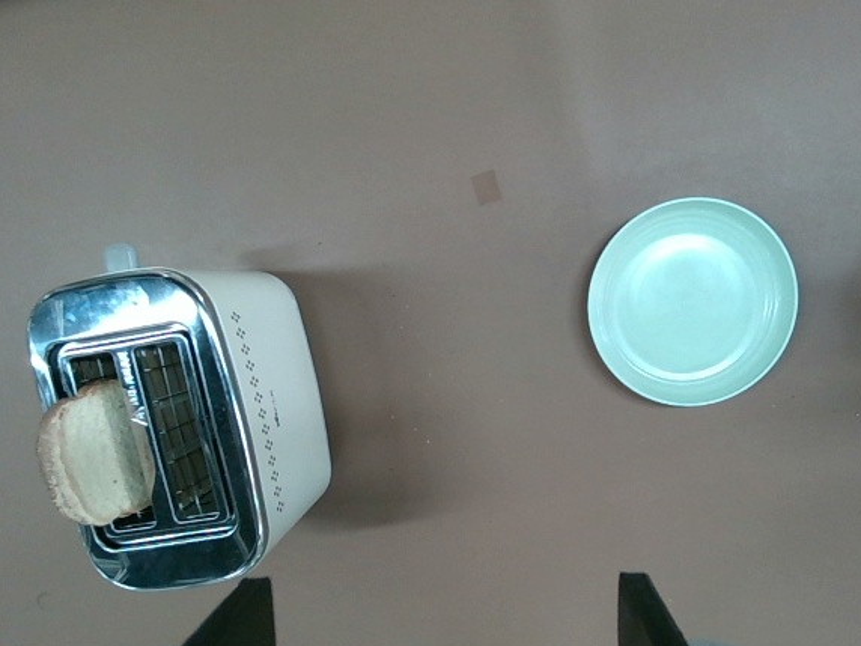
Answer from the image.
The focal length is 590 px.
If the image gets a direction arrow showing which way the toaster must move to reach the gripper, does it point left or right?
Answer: right
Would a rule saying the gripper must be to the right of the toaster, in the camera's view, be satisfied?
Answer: yes
